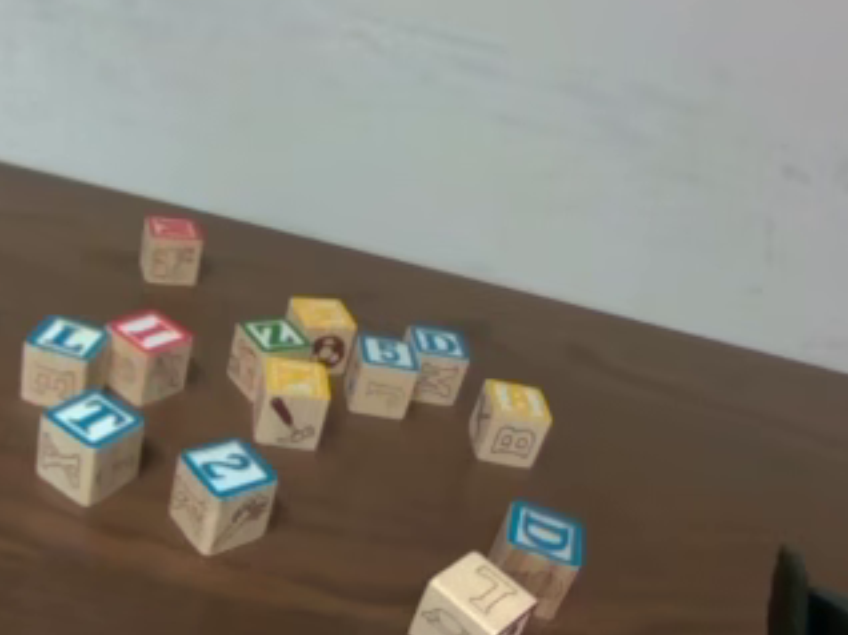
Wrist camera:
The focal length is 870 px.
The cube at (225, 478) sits 33.3 cm from the camera.
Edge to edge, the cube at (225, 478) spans 4.0 cm.
